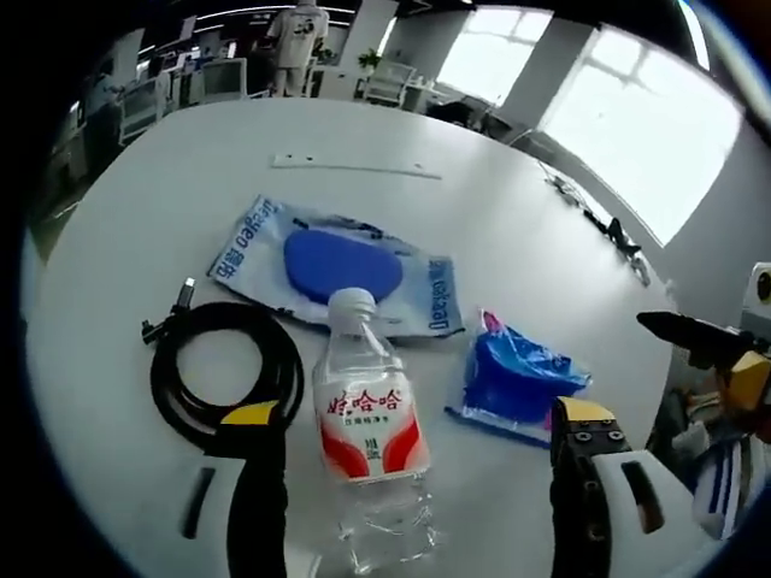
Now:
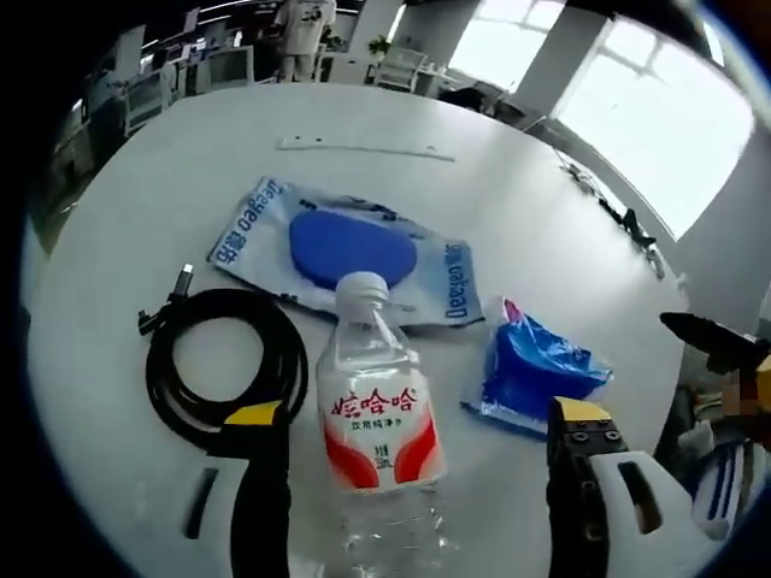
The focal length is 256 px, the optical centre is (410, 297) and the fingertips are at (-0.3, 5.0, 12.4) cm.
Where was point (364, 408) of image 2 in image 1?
[355, 406]
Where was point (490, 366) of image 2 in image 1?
[471, 373]
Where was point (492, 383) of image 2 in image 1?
[473, 388]
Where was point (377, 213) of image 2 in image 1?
[365, 232]
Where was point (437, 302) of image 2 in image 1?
[421, 315]
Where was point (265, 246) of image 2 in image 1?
[262, 262]
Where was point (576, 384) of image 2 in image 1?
[556, 389]
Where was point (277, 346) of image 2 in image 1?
[275, 356]
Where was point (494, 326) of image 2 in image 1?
[473, 336]
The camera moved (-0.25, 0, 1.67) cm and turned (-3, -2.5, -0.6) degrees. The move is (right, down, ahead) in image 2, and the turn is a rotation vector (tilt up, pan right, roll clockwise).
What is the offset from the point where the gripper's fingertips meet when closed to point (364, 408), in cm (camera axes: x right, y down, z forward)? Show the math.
Match in image 1: (355, 406)
Lens distortion: too large to triangulate
Depth by eye ~ 9.4 cm
Right of the camera ~ -1.9 cm
Down from the camera ~ 4.4 cm
Offset = (right, down, depth) - fingertips = (-1.9, 4.4, 9.4) - (-0.3, 5.0, 12.4) = (-1.6, -0.6, -3.0) cm
Between the fingers? maybe
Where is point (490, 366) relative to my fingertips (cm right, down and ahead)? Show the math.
Match in image 1: (471, 373)
Lens distortion: small
Corrected for the turn = (471, 373) rotated by (3, 2.5, 0.6) degrees = (481, 360)
Shift in x = 481 - 490 = -9 px, too small to triangulate
Depth by eye ~ 16.6 cm
Right of the camera ~ 5.5 cm
Down from the camera ~ 4.8 cm
Offset = (right, down, depth) - fingertips = (5.5, 4.8, 16.6) - (-0.3, 5.0, 12.4) = (5.8, -0.2, 4.2) cm
Between the fingers? no
